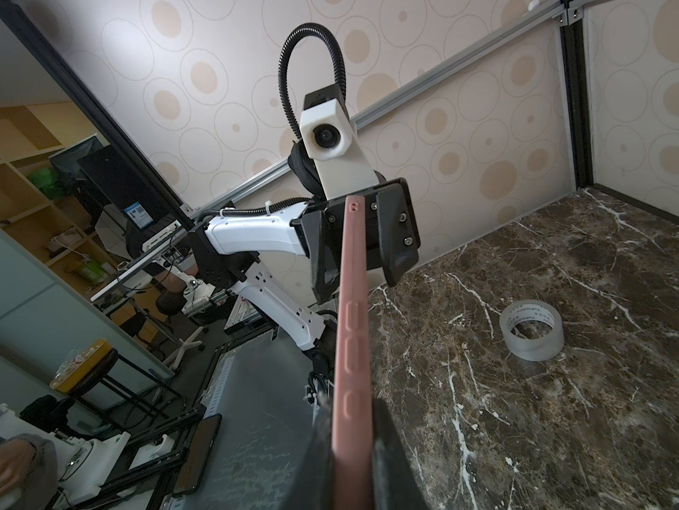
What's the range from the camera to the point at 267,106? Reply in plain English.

68.8 cm, roughly.

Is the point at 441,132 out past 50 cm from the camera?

yes

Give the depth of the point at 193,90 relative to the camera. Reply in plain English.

66.8 cm or so.

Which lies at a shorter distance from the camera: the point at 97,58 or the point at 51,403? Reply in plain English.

The point at 97,58 is the nearer one.

